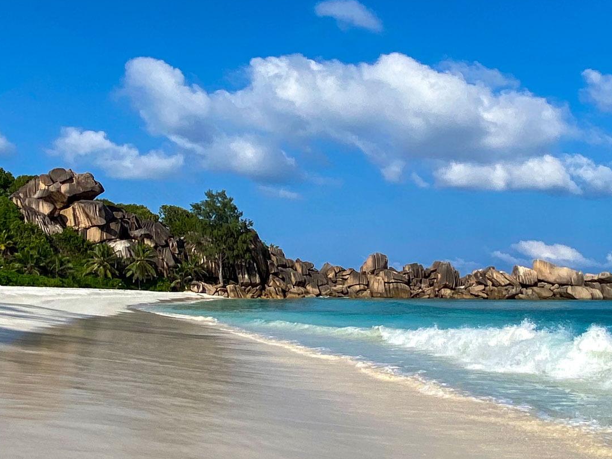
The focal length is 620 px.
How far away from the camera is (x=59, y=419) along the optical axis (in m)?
5.26

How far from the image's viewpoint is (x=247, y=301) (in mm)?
64828

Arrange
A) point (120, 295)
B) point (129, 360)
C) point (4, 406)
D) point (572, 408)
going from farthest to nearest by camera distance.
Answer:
1. point (120, 295)
2. point (129, 360)
3. point (572, 408)
4. point (4, 406)

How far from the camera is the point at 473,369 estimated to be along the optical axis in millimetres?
12031

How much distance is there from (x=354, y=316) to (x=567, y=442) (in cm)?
3117

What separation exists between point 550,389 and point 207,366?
568 cm

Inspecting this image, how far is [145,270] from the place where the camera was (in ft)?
255

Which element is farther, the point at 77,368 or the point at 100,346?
the point at 100,346

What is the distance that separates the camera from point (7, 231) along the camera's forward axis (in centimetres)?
7668

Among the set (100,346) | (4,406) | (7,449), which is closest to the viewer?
(7,449)

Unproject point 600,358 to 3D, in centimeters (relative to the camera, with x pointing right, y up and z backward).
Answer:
(581, -254, -1206)

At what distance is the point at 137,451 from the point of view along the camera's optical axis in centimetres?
441

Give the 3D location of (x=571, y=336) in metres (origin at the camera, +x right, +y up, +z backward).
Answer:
(8.15, -3.28, -18.80)

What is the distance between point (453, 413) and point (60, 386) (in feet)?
15.1

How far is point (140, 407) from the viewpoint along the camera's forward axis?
6363 mm

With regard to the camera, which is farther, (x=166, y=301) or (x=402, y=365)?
(x=166, y=301)

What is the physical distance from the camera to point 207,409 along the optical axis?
6.62 m

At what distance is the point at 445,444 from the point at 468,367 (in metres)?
6.93

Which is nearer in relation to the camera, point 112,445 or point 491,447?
point 112,445

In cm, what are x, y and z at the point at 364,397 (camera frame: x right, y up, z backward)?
(80, -229, -845)

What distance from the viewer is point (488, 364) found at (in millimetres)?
12731

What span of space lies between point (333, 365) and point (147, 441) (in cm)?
782

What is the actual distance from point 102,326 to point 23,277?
4558cm
